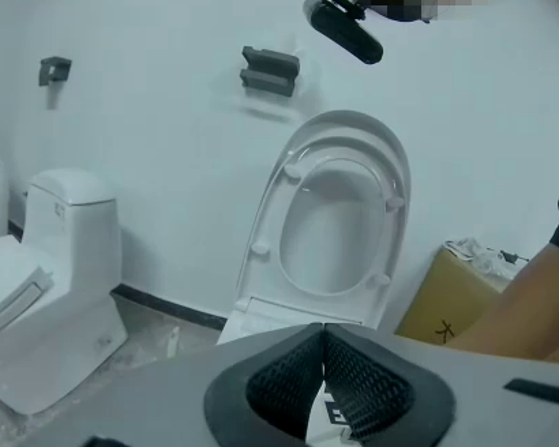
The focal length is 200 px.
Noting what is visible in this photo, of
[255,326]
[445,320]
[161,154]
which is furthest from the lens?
[161,154]

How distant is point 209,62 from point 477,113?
3.275 feet

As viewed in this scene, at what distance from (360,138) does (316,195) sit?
0.17 m

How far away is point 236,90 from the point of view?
63.4 cm

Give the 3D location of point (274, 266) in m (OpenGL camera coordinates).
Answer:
(-0.013, -0.105, -0.501)

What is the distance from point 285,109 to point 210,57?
331mm

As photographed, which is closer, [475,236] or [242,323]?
[242,323]

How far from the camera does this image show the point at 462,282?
0.55 metres

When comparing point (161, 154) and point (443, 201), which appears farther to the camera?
point (161, 154)

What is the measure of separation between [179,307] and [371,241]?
1057 millimetres

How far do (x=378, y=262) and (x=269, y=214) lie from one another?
0.29 metres

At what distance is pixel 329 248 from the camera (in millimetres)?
520

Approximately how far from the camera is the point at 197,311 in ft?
3.44

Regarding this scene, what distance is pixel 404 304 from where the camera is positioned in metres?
0.78

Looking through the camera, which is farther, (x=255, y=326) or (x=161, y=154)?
(x=161, y=154)

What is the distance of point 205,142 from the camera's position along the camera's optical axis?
72.0 centimetres

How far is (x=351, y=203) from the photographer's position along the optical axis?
0.49 meters

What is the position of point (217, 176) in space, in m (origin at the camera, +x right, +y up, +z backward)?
(-0.235, 0.175, -0.762)

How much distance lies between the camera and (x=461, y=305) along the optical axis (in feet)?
1.74

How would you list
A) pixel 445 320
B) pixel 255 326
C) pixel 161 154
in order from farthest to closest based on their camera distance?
1. pixel 161 154
2. pixel 445 320
3. pixel 255 326

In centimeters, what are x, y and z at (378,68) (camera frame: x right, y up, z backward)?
(30.0, 51.0, -51.8)

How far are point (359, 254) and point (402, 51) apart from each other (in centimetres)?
68.5

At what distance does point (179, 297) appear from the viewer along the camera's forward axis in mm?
1027
